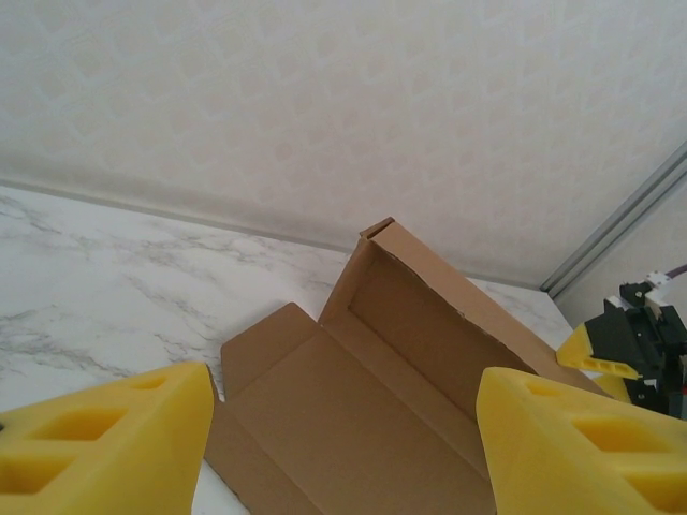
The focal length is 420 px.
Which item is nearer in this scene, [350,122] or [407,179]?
[350,122]

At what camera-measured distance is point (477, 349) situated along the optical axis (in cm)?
44.6

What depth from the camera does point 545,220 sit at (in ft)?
2.436

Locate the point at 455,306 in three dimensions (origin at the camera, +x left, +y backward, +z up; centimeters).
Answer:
(-10.5, -38.8, -4.7)

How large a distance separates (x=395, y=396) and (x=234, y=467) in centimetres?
19.8

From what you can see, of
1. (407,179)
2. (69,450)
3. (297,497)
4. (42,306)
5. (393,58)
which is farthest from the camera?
(407,179)

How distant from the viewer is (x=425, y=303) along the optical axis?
46.1 centimetres

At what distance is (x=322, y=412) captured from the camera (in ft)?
1.397

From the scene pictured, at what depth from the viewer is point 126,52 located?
42.6 cm

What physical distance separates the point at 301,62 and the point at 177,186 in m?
0.225

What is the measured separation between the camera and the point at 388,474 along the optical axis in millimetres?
405

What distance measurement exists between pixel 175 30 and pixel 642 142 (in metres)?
0.686

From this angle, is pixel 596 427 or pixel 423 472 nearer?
pixel 596 427

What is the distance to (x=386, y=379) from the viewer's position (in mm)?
488

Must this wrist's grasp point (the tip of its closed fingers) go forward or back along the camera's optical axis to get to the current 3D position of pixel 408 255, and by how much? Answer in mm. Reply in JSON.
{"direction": "forward", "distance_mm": 318}

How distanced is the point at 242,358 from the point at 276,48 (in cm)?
33.2

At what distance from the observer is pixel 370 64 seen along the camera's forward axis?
19.05 inches

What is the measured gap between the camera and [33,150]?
0.479 metres

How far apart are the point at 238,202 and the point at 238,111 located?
13.6 centimetres

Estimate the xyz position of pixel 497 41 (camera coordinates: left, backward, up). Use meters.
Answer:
(-0.184, -0.493, 0.254)

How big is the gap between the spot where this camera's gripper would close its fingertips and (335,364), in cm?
39.4

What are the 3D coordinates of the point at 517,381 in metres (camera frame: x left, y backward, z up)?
(-0.035, -0.082, -0.025)

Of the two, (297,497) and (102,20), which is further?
(102,20)

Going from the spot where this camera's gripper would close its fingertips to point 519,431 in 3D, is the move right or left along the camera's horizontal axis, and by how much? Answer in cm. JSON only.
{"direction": "right", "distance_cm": 3.1}

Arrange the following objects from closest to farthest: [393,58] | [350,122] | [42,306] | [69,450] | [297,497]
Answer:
[69,450] → [297,497] → [42,306] → [393,58] → [350,122]

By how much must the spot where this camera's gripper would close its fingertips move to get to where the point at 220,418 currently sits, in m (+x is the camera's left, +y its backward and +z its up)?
(0.111, -0.282, -0.118)

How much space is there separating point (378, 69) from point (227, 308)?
327 millimetres
